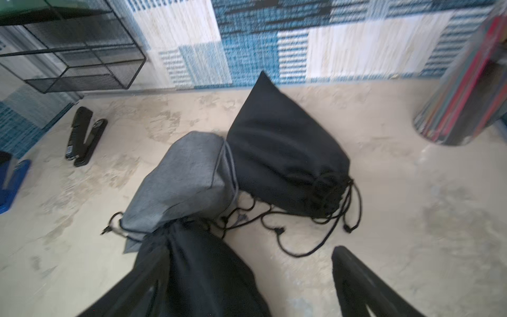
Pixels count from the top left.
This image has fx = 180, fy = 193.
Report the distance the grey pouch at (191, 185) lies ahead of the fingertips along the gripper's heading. 0.174 meters
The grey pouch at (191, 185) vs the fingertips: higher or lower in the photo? Higher
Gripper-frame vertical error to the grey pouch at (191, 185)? Down: 0.078 meters
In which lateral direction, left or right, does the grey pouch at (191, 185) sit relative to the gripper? Left
